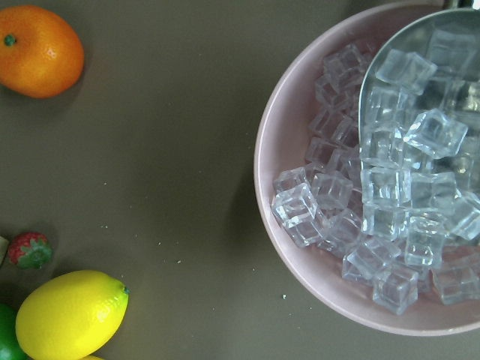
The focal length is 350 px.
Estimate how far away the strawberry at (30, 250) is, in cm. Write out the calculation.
Physical size ≈ 3.1 cm
Edges: (30, 232), (30, 268)
Size in pixels = 268 − 232 = 36 px
Distance = focal length × physical size / size in pixels = 350 × 3.1 / 36 = 30.1 cm
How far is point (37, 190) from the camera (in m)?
0.32
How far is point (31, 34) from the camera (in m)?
0.27
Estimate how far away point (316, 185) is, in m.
0.26
